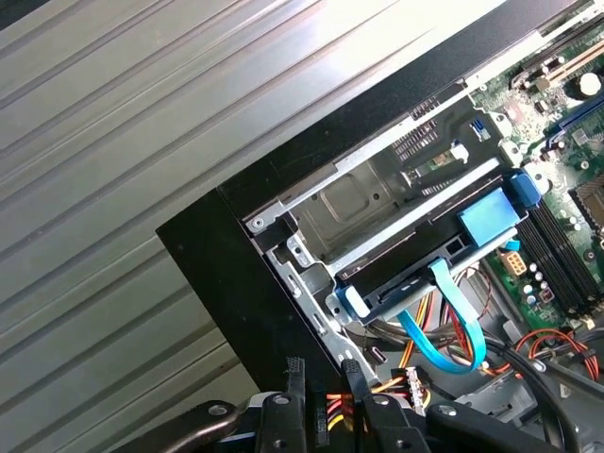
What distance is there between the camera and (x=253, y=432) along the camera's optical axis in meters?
0.101

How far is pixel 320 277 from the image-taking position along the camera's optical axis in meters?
0.195

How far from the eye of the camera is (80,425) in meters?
0.345

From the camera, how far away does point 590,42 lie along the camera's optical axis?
0.330 m

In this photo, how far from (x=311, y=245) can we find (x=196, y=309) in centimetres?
12.3

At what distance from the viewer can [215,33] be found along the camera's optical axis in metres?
0.350

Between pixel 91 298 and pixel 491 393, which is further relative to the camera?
pixel 91 298

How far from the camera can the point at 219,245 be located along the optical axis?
6.79 inches

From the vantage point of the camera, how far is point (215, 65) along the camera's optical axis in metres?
0.350

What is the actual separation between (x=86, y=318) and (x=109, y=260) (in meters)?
0.058

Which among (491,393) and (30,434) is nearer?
(491,393)

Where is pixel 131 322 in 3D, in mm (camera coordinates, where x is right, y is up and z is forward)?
(-160, -85, 347)

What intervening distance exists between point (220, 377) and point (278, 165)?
0.822 ft

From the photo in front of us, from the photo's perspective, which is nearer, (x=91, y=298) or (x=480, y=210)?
(x=480, y=210)

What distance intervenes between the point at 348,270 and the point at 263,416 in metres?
0.112

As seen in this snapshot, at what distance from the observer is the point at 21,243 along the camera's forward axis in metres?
0.346

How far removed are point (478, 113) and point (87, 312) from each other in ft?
1.176

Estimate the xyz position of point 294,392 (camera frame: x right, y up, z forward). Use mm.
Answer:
(-2, -50, 117)

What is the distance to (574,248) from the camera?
1.087 ft

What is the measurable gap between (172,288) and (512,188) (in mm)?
289

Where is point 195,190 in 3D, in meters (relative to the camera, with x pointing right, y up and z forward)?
(-0.100, 0.039, 0.349)

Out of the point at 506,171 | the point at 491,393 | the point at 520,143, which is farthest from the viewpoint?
the point at 520,143

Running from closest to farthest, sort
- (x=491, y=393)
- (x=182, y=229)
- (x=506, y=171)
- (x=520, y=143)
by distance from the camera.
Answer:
(x=182, y=229), (x=506, y=171), (x=491, y=393), (x=520, y=143)
